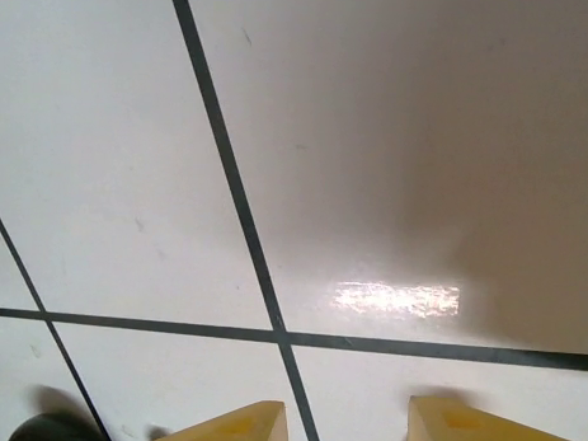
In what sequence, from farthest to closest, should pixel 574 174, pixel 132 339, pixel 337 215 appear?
1. pixel 132 339
2. pixel 337 215
3. pixel 574 174

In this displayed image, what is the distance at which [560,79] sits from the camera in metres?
0.075

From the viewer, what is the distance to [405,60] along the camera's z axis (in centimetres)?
8.5

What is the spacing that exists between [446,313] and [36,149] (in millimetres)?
118

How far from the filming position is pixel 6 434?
0.815 feet

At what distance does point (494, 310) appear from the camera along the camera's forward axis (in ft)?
0.313

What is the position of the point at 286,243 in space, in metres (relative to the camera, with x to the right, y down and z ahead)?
(-0.002, 0.005, 0.115)

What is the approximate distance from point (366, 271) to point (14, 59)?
104mm

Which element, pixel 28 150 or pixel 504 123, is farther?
pixel 28 150

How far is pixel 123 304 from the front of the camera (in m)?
0.155

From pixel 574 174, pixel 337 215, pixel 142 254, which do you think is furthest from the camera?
pixel 142 254

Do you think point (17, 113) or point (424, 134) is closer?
point (424, 134)

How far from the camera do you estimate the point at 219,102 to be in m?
0.108

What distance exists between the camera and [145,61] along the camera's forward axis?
113 millimetres

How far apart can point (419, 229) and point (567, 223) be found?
2.6 centimetres

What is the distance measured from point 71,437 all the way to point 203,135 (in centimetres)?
14.4

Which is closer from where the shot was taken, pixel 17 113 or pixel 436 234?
pixel 436 234

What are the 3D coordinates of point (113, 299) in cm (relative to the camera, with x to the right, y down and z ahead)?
(-5.5, 2.4, 15.7)

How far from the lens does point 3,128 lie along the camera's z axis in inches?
5.83

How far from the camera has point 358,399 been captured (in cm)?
12.3

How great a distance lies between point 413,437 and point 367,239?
0.129ft

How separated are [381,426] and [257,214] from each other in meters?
0.062

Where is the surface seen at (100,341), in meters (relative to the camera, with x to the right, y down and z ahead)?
(-0.064, 0.040, 0.171)
